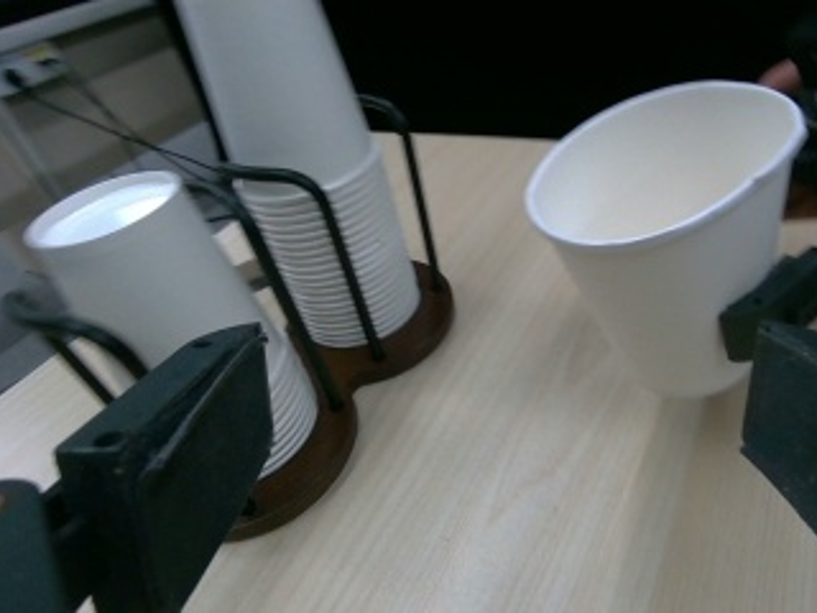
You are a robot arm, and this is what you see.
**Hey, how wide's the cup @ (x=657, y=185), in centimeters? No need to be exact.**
8 centimeters

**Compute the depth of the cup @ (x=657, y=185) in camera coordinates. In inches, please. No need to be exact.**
8 inches

